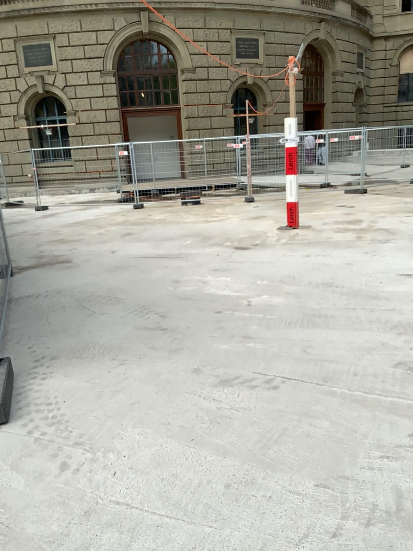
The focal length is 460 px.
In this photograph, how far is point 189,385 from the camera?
9.73 ft

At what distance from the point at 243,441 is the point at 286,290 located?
2707mm

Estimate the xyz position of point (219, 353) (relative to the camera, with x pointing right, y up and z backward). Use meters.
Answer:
(0.09, -0.59, -3.43)

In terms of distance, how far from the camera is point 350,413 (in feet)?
8.38

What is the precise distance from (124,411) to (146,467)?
1.75 ft

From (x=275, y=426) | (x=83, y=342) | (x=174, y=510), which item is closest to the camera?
(x=174, y=510)

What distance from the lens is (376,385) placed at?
9.28 feet

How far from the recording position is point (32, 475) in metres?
2.19

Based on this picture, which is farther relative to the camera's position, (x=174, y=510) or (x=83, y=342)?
(x=83, y=342)

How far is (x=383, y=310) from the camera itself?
4.16 meters

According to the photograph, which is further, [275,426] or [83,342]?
[83,342]

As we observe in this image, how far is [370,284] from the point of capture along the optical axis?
4.97 m

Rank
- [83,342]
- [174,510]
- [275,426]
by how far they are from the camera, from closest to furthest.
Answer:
1. [174,510]
2. [275,426]
3. [83,342]

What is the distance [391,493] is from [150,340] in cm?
221

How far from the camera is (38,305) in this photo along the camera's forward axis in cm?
474

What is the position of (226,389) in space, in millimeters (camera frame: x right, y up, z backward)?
(116, -726, -2889)

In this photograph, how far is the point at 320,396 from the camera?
2.75m

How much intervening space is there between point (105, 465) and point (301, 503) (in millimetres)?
941

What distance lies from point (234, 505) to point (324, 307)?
265 centimetres

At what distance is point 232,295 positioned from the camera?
4836mm

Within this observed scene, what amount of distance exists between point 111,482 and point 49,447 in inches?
18.4

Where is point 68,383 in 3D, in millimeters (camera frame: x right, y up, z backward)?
(-920, -725, -3057)
